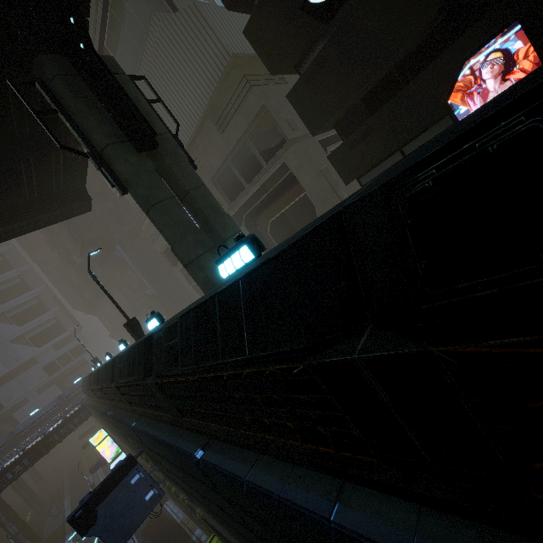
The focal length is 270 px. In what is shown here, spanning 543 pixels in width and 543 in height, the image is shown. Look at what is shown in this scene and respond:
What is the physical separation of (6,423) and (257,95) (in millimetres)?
74664

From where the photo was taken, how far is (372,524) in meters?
2.17

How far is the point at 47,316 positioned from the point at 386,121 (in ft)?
255

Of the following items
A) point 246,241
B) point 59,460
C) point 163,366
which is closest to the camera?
point 246,241

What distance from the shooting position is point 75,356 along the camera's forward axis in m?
62.8

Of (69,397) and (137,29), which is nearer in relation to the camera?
(137,29)

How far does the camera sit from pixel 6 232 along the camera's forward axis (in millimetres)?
14039

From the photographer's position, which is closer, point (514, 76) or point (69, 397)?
point (514, 76)

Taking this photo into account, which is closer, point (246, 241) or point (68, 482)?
point (246, 241)

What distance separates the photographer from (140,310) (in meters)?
50.4

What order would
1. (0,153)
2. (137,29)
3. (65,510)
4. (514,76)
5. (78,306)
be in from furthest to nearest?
(78,306) → (65,510) → (137,29) → (0,153) → (514,76)

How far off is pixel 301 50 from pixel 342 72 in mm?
2626

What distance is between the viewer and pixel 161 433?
688 centimetres

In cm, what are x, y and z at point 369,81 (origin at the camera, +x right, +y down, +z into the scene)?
(350, -677, 970)

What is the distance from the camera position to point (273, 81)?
1995 centimetres

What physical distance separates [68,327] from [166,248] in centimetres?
5161

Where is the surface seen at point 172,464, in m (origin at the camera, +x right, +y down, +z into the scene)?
(-2.68, 5.23, 7.36)

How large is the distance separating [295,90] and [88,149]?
816cm

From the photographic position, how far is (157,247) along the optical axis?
34188 millimetres

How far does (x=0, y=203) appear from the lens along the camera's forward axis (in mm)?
12914

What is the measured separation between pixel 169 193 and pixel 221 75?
13676 mm

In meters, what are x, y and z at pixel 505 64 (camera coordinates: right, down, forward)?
(6.46, -5.71, 7.50)

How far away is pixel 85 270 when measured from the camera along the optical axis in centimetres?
4825
